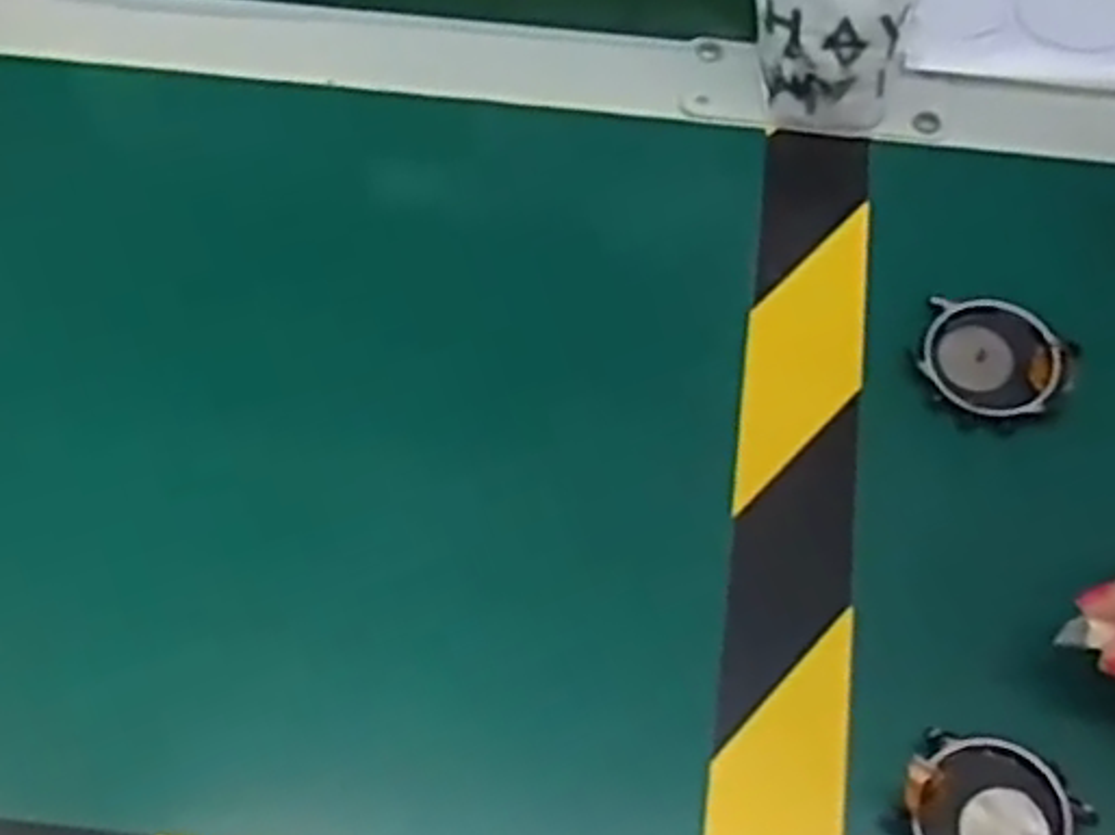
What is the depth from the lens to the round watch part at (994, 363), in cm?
43.0
